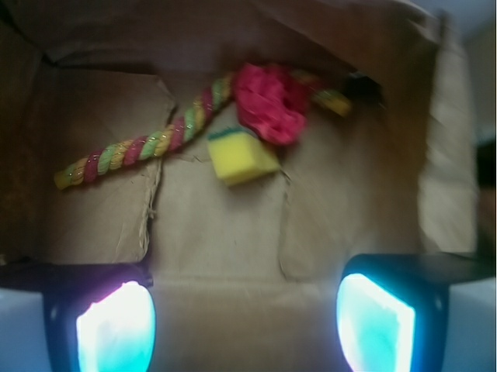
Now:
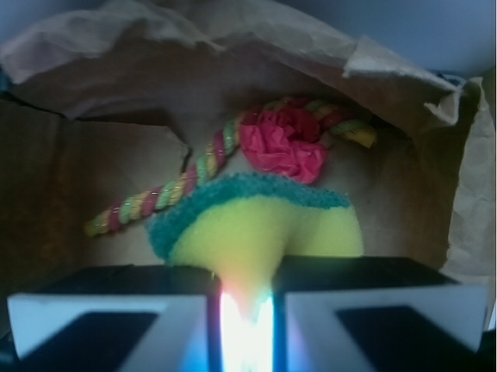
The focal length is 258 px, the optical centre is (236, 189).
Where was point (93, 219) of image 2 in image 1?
[65, 169]
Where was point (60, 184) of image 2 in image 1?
[29, 131]
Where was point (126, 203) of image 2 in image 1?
[107, 150]
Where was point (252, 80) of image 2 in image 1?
[244, 39]
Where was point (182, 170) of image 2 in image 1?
[167, 123]
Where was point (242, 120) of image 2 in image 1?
[231, 79]
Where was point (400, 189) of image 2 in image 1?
[368, 151]
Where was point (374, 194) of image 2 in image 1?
[346, 156]
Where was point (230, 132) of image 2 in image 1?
[219, 88]
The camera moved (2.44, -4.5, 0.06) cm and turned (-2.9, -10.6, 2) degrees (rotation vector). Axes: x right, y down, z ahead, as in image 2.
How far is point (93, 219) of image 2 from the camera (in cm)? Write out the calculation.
Match in image 1: (65, 169)
Lens distortion: too large to triangulate
Depth ≈ 20.1 cm
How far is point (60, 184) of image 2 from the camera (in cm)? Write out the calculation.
Match in image 1: (29, 131)
Lens distortion: too large to triangulate
Depth ≈ 20.6 cm
